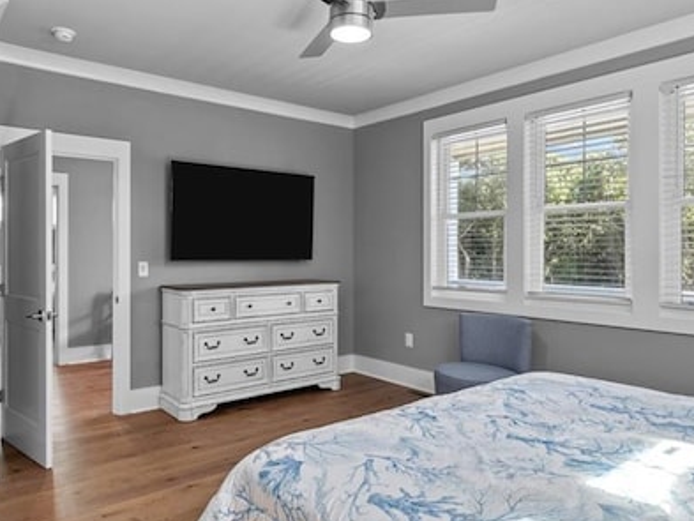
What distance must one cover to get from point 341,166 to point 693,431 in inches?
161

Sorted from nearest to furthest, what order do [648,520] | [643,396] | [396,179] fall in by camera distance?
[648,520] → [643,396] → [396,179]

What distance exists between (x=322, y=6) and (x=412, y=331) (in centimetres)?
297

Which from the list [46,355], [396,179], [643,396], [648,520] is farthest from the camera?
[396,179]

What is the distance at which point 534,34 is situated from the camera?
349cm

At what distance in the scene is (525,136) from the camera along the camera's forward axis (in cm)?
413

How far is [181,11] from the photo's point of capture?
304 centimetres

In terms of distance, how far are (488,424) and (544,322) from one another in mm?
2284

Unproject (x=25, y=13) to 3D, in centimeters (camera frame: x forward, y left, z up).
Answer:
(302, 184, 142)

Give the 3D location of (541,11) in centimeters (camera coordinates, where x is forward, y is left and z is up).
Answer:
(315, -110, 142)

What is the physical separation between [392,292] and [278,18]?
281cm

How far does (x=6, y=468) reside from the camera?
122 inches

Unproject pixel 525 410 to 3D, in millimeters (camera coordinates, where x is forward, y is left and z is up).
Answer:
(2146, -672, -568)

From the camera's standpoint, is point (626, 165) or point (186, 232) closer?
point (626, 165)

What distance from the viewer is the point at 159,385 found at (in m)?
4.35

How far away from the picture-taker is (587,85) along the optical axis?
3.73m

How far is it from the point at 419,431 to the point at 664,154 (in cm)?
257

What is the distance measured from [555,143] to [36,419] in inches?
153

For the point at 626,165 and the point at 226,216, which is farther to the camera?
the point at 226,216

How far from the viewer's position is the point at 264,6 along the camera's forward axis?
299 cm

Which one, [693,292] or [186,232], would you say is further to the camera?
[186,232]

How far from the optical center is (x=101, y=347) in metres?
6.39

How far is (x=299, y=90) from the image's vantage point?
4649mm
